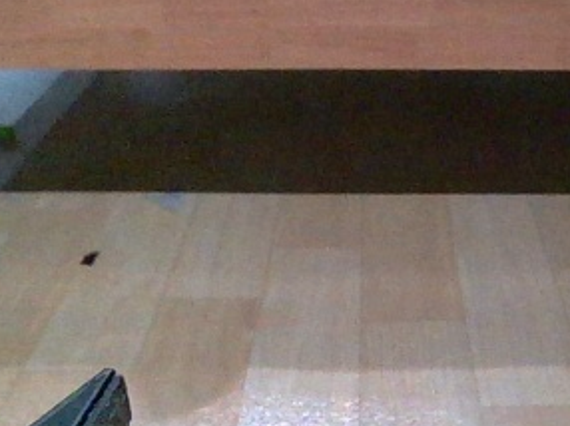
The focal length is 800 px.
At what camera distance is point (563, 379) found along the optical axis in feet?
2.83

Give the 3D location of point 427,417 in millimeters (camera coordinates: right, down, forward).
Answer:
(153, 219, 837)

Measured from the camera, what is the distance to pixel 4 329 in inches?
40.09

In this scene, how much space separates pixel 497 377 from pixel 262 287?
33.3 centimetres

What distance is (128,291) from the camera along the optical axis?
41.97 inches

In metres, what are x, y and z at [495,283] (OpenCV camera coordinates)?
(0.277, 0.093, 1.021)

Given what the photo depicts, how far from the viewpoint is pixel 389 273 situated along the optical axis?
105.7 cm

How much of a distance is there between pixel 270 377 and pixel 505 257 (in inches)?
14.80

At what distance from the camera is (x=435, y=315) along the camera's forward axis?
3.209 feet

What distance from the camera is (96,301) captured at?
1055 millimetres

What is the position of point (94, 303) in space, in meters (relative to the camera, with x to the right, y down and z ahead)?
(-0.240, 0.116, 1.051)

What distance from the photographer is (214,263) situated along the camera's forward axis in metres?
1.10

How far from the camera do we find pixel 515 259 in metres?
1.06

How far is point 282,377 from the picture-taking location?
0.91 m
